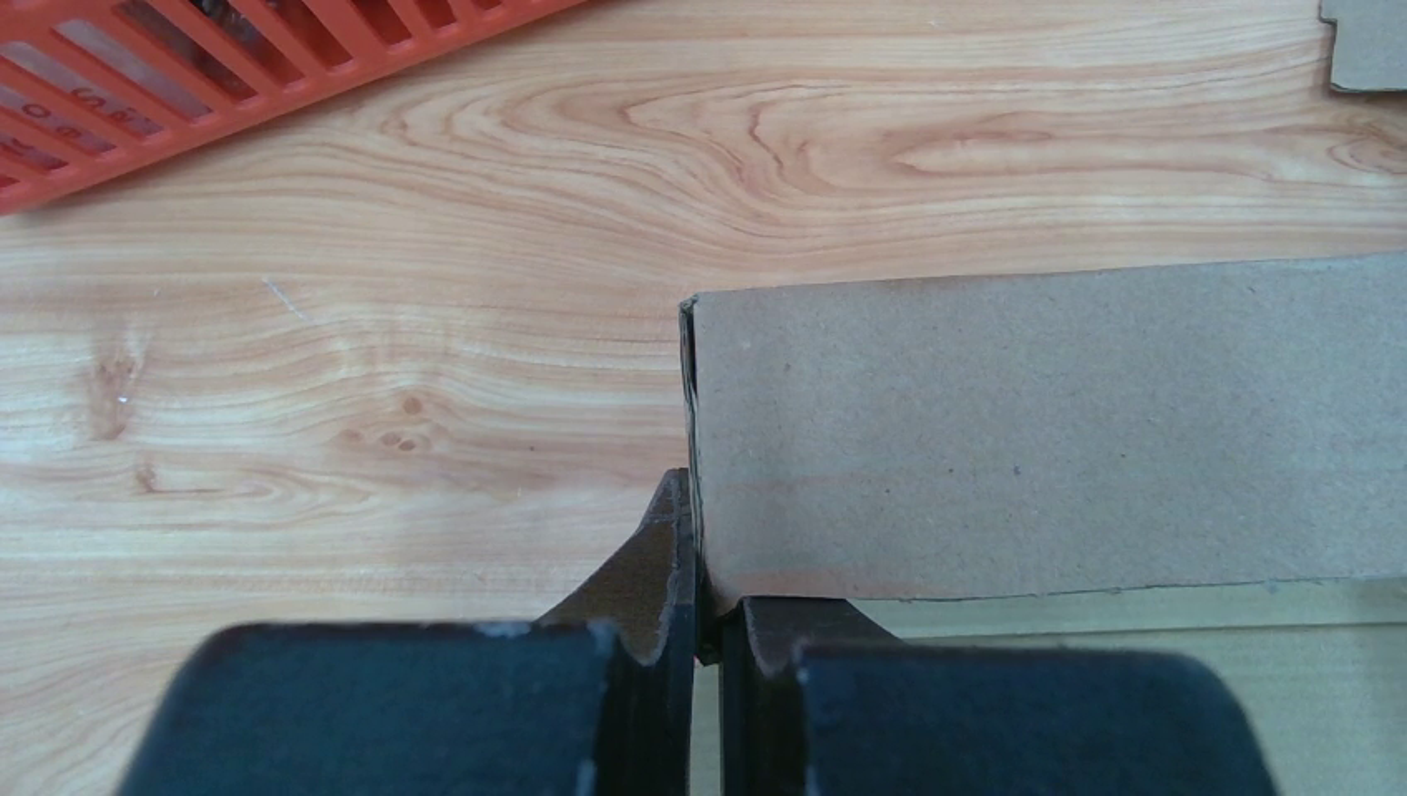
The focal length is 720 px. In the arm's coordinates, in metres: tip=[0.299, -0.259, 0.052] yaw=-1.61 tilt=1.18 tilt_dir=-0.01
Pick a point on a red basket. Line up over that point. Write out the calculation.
Red basket: at (138, 78)
Going straight down, the gripper lands at: (709, 488)
Offset right in the image ≈ -0.152 m
Offset up in the image ≈ 0.108 m
Image right, in the arm's axes = (cos(yaw), sin(yaw)) = (cos(-1.61), sin(-1.61)) = (-0.039, -0.999)
Image up, in the arm's axes = (-sin(yaw), cos(yaw)) = (0.999, -0.039)
Move = offset right × image right + offset up × image up = -0.152 × (-0.039, -0.999) + 0.108 × (0.999, -0.039) = (0.114, 0.148) m
New position = tip + move = (0.299, -0.259) + (0.114, 0.148) = (0.413, -0.111) m
Length of the move = √(0.114² + 0.148²) = 0.187 m
Lined up already (within 0.02 m)? 0.187 ≥ 0.02, so no
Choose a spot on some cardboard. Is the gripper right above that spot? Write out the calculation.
Cardboard: at (1097, 430)
Going straight down, the gripper lands at: (709, 488)
Offset right in the image ≈ 0.055 m
Offset up in the image ≈ -0.001 m
Image right, in the arm's axes = (cos(yaw), sin(yaw)) = (cos(-1.61), sin(-1.61)) = (-0.039, -0.999)
Image up, in the arm's axes = (-sin(yaw), cos(yaw)) = (0.999, -0.039)
Move = offset right × image right + offset up × image up = 0.055 × (-0.039, -0.999) + (-0.001) × (0.999, -0.039) = (-0.003, -0.055) m
New position = tip + move = (0.299, -0.259) + (-0.003, -0.055) = (0.296, -0.314) m
Length of the move = √((-0.003)² + (-0.055)²) = 0.055 m
Lined up (within 0.02 m)? 0.055 ≥ 0.02, so no
